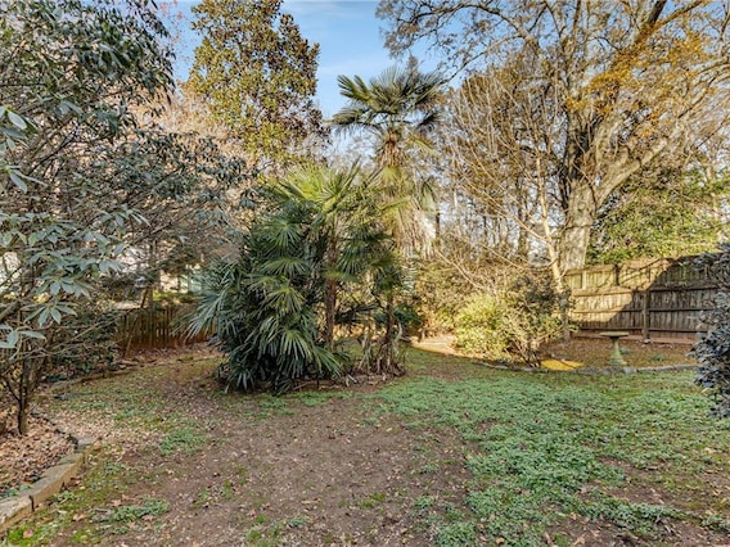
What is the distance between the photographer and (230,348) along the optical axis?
5.60 metres

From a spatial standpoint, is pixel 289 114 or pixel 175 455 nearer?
pixel 175 455

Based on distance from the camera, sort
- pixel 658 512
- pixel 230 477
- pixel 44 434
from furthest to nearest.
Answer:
pixel 44 434 → pixel 230 477 → pixel 658 512

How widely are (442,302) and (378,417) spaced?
20.7 ft

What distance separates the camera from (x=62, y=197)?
2.96 m

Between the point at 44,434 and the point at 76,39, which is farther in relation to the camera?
the point at 44,434

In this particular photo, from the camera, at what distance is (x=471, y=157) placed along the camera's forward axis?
32.3 feet

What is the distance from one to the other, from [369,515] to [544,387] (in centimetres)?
366

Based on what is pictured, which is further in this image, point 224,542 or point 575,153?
point 575,153

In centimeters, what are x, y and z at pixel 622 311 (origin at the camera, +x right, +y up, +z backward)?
(597, -88, -929)

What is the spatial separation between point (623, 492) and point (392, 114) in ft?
23.9

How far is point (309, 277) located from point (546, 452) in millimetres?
3617

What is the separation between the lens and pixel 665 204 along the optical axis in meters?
9.79

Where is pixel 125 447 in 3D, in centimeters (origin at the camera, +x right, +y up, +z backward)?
(-209, -153, -372)

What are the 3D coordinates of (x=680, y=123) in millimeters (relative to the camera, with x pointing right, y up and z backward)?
(7091, 3361, -8952)

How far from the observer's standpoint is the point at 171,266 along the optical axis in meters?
9.58

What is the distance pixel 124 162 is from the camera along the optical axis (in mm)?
3407

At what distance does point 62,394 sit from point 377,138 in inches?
275

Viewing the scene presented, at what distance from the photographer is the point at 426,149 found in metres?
8.42

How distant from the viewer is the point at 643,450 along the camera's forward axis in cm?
321

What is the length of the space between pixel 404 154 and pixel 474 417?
19.6ft

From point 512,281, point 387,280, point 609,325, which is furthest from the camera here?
point 609,325

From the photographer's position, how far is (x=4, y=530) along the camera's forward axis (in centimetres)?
242
